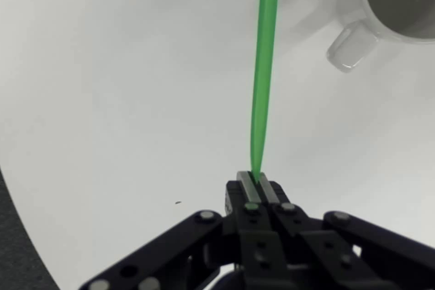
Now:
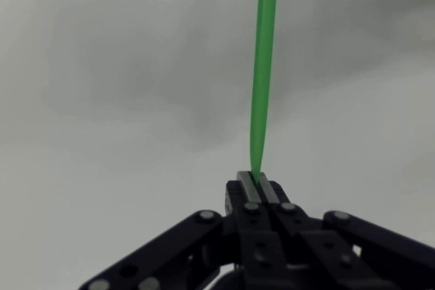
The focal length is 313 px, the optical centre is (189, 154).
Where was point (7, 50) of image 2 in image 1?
[54, 112]
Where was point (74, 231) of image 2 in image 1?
[125, 201]
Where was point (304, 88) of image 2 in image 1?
[223, 81]
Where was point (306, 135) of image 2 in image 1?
[234, 108]
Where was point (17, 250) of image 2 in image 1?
[99, 220]
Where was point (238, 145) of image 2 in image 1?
[197, 126]
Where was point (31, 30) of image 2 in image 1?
[63, 97]
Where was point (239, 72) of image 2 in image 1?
[183, 83]
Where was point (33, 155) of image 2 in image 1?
[89, 165]
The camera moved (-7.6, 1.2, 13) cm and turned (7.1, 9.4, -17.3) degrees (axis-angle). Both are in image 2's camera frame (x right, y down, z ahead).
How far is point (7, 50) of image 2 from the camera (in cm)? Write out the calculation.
Same point in image 1: (54, 112)
Lens distortion: small
Without the rotation = (54, 112) rotated by (-7.1, -9.4, 17.3) degrees = (6, 100)
Shift in y = 100 − 50 = 50 px
Pixels from centre = 100 − 154 = -54 px
Depth = (focal length × move down − pixels from centre × move ahead) / shift = (313 × 1.2 − (-54) × 13) / 50 = (375.6 − (-702)) / 50 = 1077.6 / 50 = 21.6 cm
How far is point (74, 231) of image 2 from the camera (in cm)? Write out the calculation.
Same point in image 1: (125, 201)
Lens distortion: small
Without the rotation = (125, 201) rotated by (-7.1, -9.4, 17.3) degrees = (49, 214)
Shift in x = 49 − 74 = -25 px
Pixels from centre = 49 − 189 = -140 px
Depth = (focal length × move right − pixels from centre × move ahead) / shift = (313 × (-7.6) − (-140) × 13) / (-25) = (-2378.8 − (-1820)) / (-25) = -558.8 / (-25) = 22.4 cm
